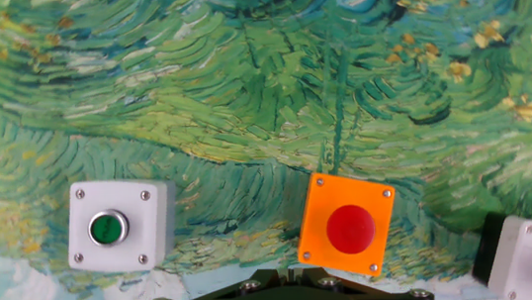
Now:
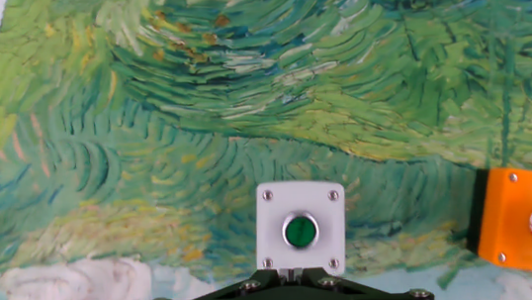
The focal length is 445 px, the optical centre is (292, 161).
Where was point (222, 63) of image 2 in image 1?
[66, 64]
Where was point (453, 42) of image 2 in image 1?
[291, 51]
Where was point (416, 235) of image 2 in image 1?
[251, 233]
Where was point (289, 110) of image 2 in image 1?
[131, 111]
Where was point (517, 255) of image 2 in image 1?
[320, 254]
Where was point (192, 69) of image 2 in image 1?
[35, 69]
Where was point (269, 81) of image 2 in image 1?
[111, 82]
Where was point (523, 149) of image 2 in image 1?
[354, 154]
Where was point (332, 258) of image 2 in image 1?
[142, 254]
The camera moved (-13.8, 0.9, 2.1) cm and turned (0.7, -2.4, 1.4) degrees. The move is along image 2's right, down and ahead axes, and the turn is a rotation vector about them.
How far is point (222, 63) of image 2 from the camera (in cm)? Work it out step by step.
In image 1: (66, 64)
Lens distortion: small
With the camera's turn undone = (66, 64) rotated by (-0.7, 2.4, -1.4) degrees = (87, 77)
Parallax in x = 87 - 222 = -135 px
Pixels from centre = 87 - 292 = -205 px
Depth = (focal length * move right - pixels from centre * move ahead) / parallax = (445 * (-13.8) - (-205) * 2.1) / (-135) = (-6141 - (-430.5)) / (-135) = -5710.5 / (-135) = 42.3 cm
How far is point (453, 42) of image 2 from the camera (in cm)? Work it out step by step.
In image 1: (291, 51)
Lens distortion: small
With the camera's turn undone = (291, 51) rotated by (-0.7, 2.4, -1.4) degrees = (307, 57)
Parallax in x = 307 - 453 = -146 px
Pixels from centre = 307 - 292 = 15 px
Depth = (focal length * move right - pixels from centre * move ahead) / parallax = (445 * (-13.8) - 15 * 2.1) / (-146) = (-6141 - 31.5) / (-146) = -6172.5 / (-146) = 42.3 cm
